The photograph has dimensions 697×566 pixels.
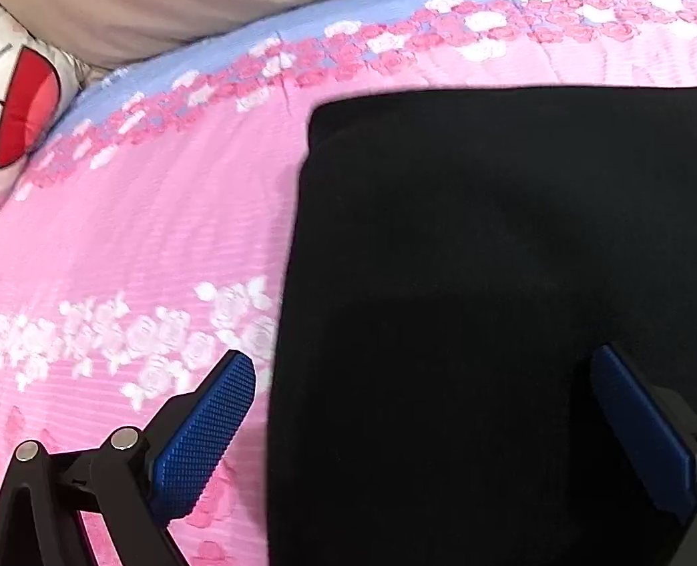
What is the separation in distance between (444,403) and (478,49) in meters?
0.27

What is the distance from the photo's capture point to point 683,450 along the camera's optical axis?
5.1 cm

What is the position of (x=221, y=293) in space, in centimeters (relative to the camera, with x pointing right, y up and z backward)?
(-6.7, -0.7, -21.0)

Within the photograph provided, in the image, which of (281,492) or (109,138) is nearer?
(281,492)

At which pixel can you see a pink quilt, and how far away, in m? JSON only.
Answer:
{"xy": [107, 263], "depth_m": 0.261}

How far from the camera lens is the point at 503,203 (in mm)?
126

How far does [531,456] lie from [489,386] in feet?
0.08

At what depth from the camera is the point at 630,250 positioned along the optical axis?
0.11 m

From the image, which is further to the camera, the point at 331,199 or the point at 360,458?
the point at 331,199

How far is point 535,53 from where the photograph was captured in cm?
24.3

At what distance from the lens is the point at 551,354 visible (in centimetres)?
10.3

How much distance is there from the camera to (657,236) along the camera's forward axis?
4.09 inches

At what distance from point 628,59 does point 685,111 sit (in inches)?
5.64

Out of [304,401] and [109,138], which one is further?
[109,138]

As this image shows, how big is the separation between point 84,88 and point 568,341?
0.73 metres

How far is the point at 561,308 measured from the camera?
4.22 inches

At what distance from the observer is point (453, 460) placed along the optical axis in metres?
0.10

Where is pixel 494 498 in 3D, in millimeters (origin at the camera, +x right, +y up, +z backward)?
(35, -57, -92)

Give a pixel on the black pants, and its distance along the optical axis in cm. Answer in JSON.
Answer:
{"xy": [588, 263], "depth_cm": 10.9}
